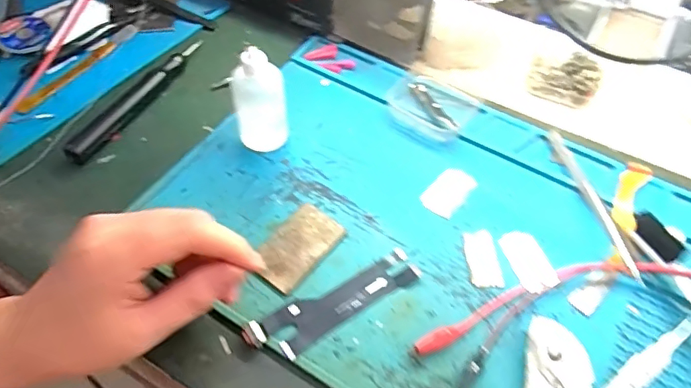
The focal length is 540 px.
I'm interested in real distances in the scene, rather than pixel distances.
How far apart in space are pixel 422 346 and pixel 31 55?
393 mm

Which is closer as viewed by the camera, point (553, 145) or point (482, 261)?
point (482, 261)

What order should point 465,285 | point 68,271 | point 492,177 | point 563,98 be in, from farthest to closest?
1. point 563,98
2. point 492,177
3. point 465,285
4. point 68,271

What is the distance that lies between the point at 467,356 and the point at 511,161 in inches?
5.97

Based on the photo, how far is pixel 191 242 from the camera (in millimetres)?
272

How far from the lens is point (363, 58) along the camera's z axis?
0.454 m

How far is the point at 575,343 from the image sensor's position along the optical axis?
308mm

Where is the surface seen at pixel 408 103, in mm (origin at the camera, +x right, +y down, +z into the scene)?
(50, -72, 421)

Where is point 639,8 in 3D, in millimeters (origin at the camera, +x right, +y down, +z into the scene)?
(286, -181, 506)

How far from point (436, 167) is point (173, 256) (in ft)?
0.661

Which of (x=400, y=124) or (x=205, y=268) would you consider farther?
(x=400, y=124)

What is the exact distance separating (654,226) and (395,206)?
0.169m

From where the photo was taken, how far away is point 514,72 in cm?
48.5

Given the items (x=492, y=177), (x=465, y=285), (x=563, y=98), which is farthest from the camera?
(x=563, y=98)

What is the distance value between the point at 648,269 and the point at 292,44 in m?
0.330

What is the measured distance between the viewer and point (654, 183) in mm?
382

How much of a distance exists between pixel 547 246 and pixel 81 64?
396 millimetres

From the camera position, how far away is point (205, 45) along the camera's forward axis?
0.465 meters

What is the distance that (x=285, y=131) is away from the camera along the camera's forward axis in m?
0.404

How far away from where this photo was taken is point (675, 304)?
1.082ft

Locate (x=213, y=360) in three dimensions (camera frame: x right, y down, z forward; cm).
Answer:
(-7.5, 9.4, 31.1)

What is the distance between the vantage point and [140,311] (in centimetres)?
27.5

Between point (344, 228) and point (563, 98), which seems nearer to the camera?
point (344, 228)
